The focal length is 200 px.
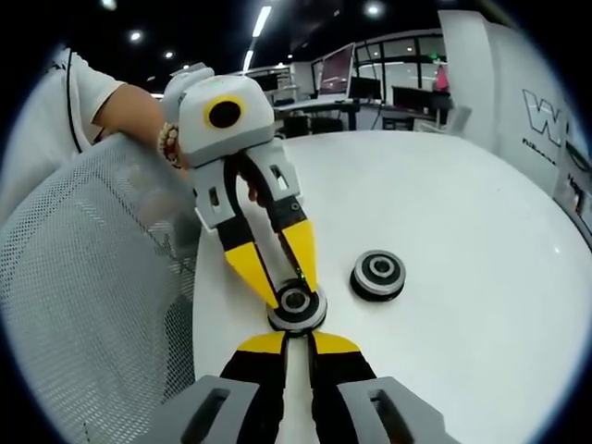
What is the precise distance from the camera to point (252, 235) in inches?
5.03

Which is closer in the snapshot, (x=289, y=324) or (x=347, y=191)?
(x=289, y=324)

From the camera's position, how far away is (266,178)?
0.14 meters

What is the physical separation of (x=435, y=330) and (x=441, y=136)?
0.95m

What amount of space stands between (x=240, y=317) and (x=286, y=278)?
2.02 inches

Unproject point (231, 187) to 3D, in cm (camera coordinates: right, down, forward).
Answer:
(-5.5, -4.0, 15.0)

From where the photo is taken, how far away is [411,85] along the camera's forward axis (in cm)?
227.9

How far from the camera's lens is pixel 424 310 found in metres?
0.12

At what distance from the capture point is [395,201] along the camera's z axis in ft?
0.79

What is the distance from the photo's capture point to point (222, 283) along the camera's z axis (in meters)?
0.17

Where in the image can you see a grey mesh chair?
(83, 268)

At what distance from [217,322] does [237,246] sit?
0.07 metres

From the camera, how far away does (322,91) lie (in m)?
0.71

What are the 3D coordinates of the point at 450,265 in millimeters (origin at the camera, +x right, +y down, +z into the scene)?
(150, 29, 151)

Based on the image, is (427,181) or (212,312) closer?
(212,312)

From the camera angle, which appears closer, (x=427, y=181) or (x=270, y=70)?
(x=427, y=181)

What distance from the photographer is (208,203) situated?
131 millimetres

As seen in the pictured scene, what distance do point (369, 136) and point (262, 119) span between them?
544 mm
